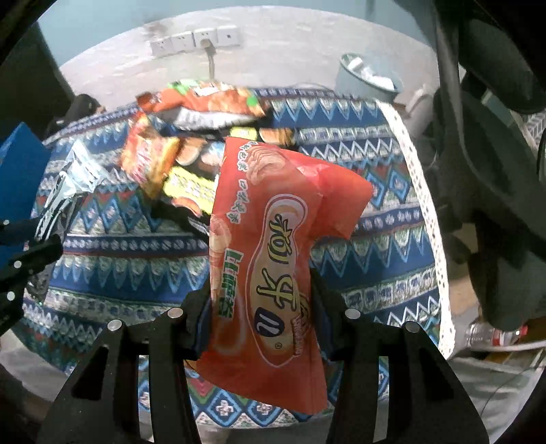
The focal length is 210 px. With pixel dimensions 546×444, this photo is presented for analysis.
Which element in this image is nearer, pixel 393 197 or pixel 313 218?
pixel 313 218

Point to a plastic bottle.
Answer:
[495,337]

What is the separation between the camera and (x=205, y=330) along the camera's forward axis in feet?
0.256

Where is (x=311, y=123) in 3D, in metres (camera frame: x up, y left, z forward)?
(0.130, -0.063, 0.256)

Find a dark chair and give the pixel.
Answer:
[495, 170]

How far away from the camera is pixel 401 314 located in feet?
0.554

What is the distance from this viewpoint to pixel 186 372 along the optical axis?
14.4 cm

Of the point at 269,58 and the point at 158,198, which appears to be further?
the point at 269,58

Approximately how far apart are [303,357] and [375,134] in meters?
0.274

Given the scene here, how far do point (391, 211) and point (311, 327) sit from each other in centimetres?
17.9

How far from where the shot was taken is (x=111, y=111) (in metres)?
0.246

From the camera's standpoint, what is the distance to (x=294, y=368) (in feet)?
0.270

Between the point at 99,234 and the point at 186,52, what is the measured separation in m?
0.754

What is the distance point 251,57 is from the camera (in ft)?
2.048

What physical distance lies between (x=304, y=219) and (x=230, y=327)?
0.060 m

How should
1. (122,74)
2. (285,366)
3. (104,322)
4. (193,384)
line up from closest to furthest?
(285,366) < (193,384) < (104,322) < (122,74)

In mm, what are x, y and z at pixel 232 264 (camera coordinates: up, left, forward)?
(-20, 14, 94)

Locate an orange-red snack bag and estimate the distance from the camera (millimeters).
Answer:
(273,252), 94 millimeters

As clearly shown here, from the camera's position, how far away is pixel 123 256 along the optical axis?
19.7 centimetres

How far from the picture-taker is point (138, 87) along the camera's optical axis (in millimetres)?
666
